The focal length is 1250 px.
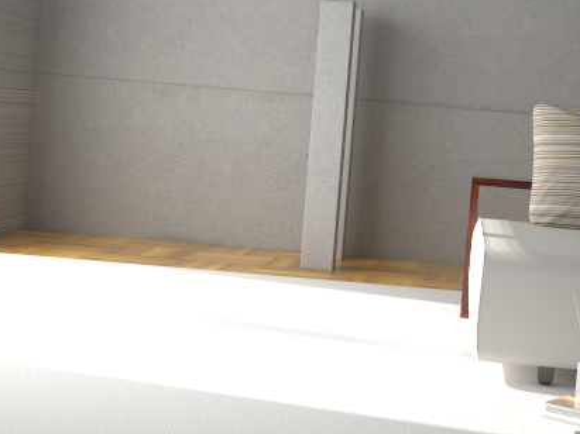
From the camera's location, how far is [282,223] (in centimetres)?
879

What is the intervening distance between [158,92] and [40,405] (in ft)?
16.5

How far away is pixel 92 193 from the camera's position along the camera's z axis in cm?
896

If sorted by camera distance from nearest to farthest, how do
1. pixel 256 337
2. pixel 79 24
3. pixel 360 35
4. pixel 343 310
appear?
pixel 256 337 < pixel 343 310 < pixel 360 35 < pixel 79 24

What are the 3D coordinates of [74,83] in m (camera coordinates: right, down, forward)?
(-1.48, -0.93, 8.92)

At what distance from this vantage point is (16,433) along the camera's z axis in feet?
12.1

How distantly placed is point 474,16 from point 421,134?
0.90 m

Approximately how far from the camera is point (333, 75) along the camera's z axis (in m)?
7.71

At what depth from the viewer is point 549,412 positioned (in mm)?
4005

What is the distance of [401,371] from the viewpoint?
4.85 meters

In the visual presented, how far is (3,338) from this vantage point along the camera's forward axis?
504 cm

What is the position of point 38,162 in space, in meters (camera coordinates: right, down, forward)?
(-1.73, -0.38, 9.00)

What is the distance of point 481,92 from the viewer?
8527mm

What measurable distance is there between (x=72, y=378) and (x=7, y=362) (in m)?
0.32

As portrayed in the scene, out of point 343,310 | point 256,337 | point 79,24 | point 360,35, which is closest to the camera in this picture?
point 256,337

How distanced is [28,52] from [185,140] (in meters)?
1.20

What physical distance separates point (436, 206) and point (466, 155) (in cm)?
41

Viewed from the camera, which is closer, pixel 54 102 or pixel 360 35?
pixel 360 35

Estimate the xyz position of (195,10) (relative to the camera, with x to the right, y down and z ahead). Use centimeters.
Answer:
(-65, -144, 877)

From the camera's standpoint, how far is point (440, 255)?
341 inches

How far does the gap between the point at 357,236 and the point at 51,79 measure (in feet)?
7.84

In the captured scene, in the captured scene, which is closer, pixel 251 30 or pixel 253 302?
pixel 253 302
